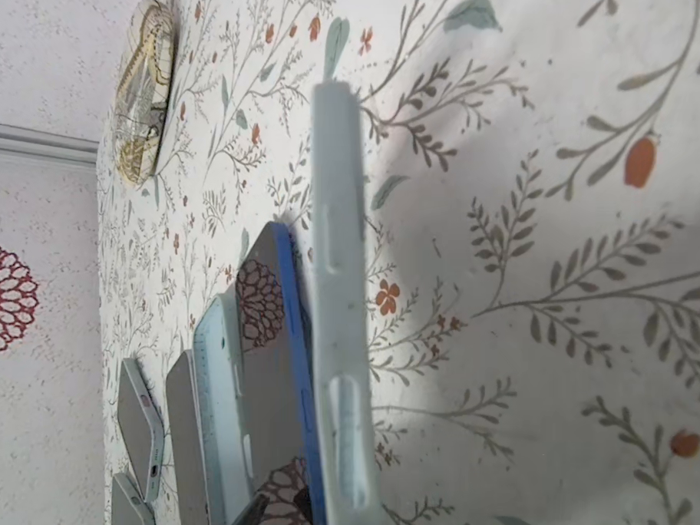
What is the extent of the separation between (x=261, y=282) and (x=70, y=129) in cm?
73.9

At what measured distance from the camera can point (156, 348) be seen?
49.4 cm

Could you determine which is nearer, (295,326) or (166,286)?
(295,326)

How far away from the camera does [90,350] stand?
0.811 meters

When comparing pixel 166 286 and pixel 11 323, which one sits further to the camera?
pixel 11 323

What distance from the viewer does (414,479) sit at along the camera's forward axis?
0.180 m

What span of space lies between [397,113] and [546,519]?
0.139 meters

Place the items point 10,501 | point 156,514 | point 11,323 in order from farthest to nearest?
point 11,323 → point 10,501 → point 156,514

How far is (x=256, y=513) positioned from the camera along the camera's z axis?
217mm

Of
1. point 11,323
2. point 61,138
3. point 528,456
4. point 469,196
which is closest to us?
point 528,456

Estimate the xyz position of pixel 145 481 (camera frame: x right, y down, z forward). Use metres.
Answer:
(-0.184, 0.186, 0.467)

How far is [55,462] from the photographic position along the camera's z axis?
0.736 meters

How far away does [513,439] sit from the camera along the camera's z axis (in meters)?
0.147

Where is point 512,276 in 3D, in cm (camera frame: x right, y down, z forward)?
(4.8, 0.4, 15.0)

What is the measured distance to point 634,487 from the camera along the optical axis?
0.117 m

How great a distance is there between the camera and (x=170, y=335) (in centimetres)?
45.8

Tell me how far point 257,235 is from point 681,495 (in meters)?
0.243

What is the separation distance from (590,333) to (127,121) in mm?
462

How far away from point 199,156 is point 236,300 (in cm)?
13.8

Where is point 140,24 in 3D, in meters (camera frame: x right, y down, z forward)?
(-0.176, -0.188, 0.451)

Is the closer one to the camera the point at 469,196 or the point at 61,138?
the point at 469,196

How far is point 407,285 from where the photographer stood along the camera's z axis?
0.190 m

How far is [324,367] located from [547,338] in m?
0.074
